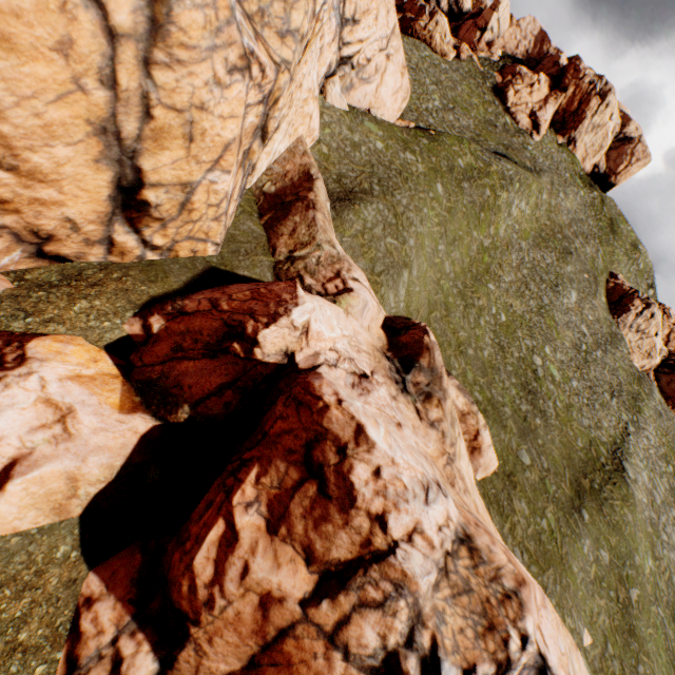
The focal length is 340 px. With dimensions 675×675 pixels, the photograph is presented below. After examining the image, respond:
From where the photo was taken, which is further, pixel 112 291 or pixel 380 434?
pixel 112 291

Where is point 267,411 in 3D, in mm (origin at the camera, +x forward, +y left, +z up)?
(12086, 2512, -2663)

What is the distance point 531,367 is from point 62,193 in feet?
122

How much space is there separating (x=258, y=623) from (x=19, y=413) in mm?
8389

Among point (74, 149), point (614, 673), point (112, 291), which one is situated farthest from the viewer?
point (614, 673)

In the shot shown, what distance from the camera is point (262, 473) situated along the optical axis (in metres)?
9.96

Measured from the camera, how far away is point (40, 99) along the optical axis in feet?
26.3

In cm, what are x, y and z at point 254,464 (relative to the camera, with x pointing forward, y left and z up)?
(1008, 247, -380)

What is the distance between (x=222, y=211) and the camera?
1495cm

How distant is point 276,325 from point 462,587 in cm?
1040

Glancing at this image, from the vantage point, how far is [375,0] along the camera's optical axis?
2266 centimetres

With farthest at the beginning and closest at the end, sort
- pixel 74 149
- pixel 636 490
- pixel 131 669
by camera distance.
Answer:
pixel 636 490 → pixel 74 149 → pixel 131 669

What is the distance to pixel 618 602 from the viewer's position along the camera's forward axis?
910 inches

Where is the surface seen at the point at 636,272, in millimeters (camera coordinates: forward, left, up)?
(67125, -59469, 12901)

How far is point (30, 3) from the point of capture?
668cm

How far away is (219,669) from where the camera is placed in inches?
335

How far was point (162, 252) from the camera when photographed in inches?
594

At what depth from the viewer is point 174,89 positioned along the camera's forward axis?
31.3 ft

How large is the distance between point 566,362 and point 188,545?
42160 mm

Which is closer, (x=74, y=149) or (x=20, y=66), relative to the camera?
(x=20, y=66)

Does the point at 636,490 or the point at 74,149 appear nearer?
the point at 74,149

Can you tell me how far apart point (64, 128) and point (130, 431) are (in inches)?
343

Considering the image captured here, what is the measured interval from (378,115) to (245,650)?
124ft
